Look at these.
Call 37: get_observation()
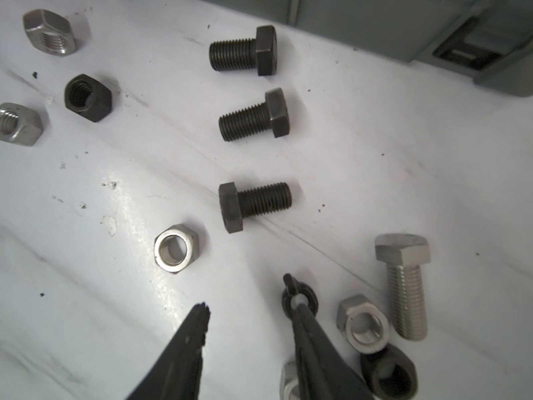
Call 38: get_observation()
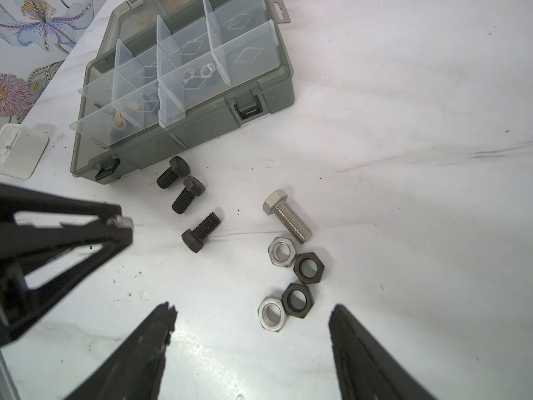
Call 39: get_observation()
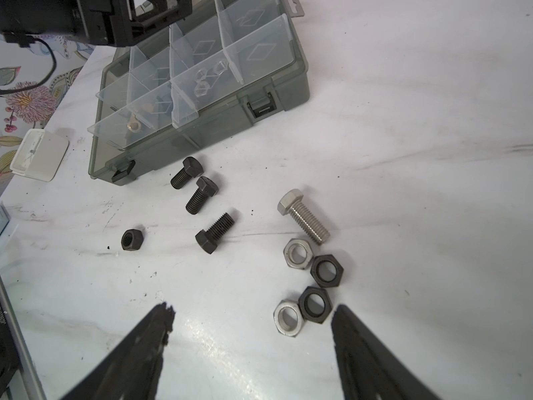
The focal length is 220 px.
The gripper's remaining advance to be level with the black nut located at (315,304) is 2.5 in.
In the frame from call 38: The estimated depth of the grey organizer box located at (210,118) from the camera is 9.7 in.
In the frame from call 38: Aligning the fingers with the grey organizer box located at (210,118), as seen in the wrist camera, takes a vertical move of 1.6 in up.
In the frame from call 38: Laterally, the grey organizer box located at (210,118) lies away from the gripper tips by 1.5 in to the left.
